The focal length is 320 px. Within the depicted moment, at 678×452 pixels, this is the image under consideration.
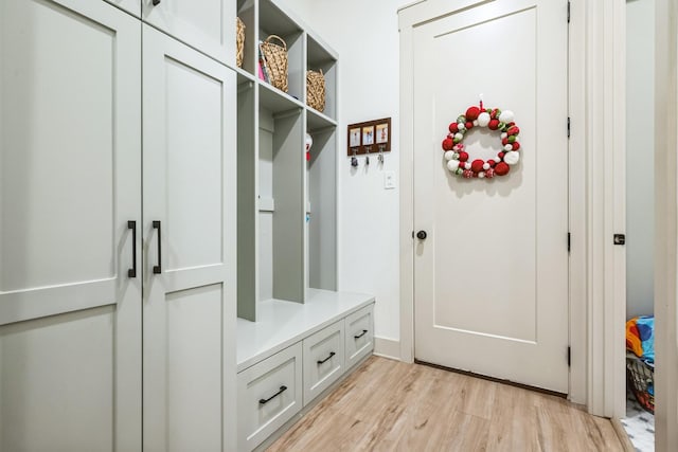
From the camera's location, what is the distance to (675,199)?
62 centimetres

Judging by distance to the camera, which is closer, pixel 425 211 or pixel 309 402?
pixel 309 402

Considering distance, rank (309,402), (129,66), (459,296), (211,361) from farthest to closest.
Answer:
(459,296), (309,402), (211,361), (129,66)

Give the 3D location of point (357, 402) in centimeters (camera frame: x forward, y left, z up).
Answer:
(168, -10, -92)

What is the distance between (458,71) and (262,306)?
1.92 meters

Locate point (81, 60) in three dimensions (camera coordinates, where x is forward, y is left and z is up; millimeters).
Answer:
(769, 612, 392)

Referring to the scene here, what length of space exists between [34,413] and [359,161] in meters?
2.04

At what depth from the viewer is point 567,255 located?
5.69 ft

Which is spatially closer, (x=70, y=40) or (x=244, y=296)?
(x=70, y=40)

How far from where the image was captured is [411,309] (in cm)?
215

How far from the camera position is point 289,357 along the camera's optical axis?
1.48 meters

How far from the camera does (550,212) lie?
1769 mm

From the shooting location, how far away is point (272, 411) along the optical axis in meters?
1.39

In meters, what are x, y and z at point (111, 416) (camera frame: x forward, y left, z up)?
(0.84, 0.59, -0.49)

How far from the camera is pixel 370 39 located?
91.7 inches

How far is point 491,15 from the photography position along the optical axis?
1.92 meters

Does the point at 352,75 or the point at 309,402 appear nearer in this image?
the point at 309,402

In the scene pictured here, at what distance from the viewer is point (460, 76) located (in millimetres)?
2008

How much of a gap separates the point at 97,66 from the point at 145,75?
11 cm

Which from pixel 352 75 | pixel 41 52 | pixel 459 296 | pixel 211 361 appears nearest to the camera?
pixel 41 52

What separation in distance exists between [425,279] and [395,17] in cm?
179

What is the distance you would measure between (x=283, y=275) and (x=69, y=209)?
59.2 inches

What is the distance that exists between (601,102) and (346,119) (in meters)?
1.50
